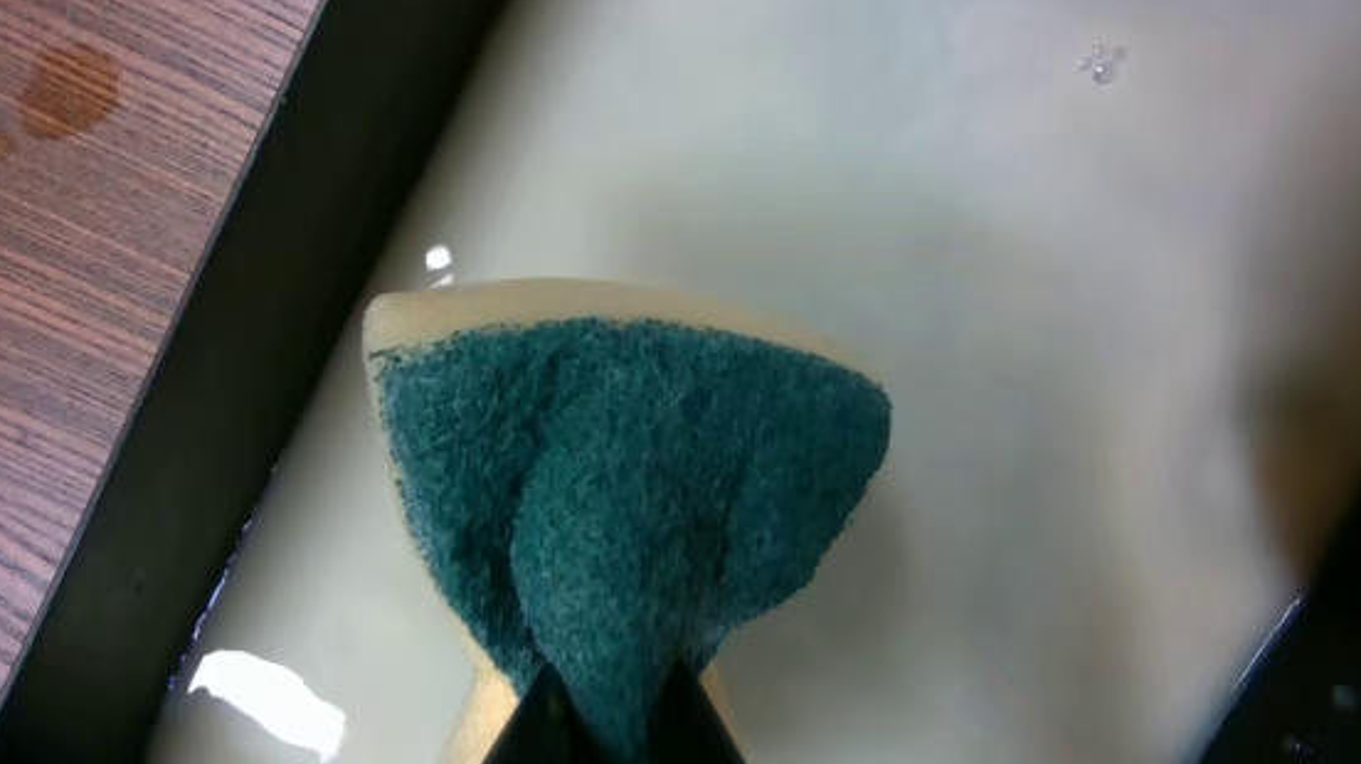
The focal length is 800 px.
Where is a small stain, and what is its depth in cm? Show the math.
Location: (72, 87)
Edges: (21, 97), (116, 83)
Apparent size = √((116 - 21)² + (97 - 83)²) = 96 px
Real size ≈ 1.8 cm
Distance = focal length × real size / apparent size = 800 × 1.8 / 96 = 15.0 cm
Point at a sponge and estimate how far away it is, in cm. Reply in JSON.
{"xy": [637, 447], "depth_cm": 9.0}
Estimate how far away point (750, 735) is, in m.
0.147
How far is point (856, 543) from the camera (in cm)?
14.3
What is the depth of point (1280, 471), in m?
0.137
